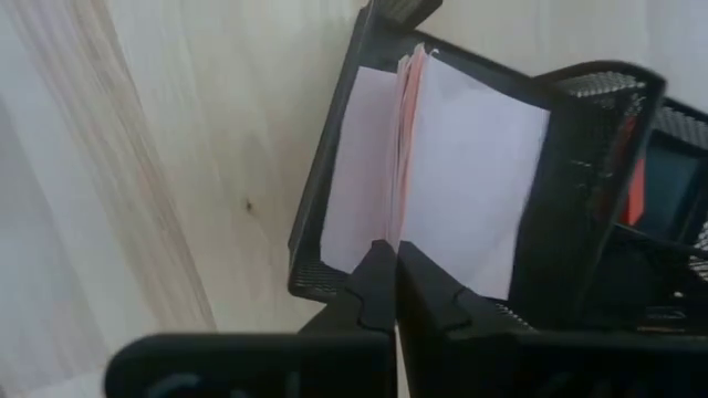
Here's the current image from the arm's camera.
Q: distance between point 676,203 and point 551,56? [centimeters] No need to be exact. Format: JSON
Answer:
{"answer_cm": 10}
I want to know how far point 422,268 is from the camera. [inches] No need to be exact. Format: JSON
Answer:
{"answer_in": 3}
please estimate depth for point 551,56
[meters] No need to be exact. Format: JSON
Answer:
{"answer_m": 0.17}
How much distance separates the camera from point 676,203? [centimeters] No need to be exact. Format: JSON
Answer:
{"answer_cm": 18}
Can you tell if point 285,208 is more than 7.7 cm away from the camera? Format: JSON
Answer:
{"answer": true}
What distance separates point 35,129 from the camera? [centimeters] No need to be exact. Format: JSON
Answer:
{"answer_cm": 14}
